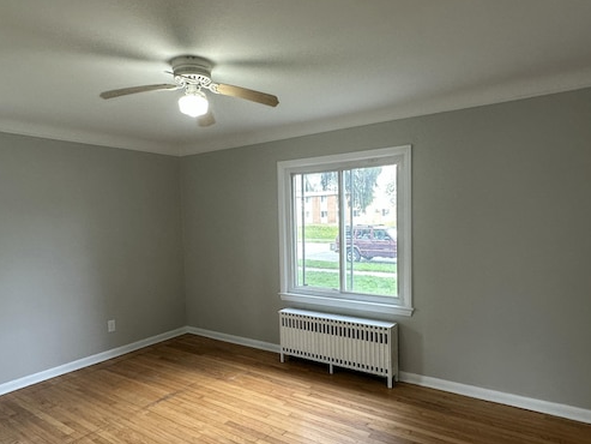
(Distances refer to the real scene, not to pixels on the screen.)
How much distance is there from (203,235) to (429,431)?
332 centimetres

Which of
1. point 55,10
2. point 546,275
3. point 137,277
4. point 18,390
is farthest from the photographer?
point 137,277

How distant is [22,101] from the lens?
2.94 metres

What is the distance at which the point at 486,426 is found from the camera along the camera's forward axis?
2592 mm

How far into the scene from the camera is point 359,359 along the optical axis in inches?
134

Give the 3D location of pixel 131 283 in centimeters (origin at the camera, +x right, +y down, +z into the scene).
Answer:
(-192, 73, 444)

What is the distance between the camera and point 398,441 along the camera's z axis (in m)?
2.47

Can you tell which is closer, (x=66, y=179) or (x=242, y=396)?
(x=242, y=396)

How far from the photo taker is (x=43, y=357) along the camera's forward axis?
12.1 ft

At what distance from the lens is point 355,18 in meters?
1.82

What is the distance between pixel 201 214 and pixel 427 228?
2.78 metres

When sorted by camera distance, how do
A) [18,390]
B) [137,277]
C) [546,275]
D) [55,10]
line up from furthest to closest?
[137,277] → [18,390] → [546,275] → [55,10]

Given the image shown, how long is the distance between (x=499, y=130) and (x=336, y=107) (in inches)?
51.1

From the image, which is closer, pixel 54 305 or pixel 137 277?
pixel 54 305

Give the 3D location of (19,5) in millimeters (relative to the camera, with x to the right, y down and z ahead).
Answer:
(-1150, -900, 1642)

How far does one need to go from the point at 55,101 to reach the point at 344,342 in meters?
3.11

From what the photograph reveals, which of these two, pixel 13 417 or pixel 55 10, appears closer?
pixel 55 10

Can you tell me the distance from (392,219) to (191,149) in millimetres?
2728

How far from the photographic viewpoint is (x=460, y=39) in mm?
2036

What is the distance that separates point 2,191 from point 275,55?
288cm

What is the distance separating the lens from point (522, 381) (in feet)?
9.28

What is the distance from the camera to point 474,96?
9.71 feet

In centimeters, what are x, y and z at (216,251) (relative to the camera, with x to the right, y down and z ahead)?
(-97, 37, 468)
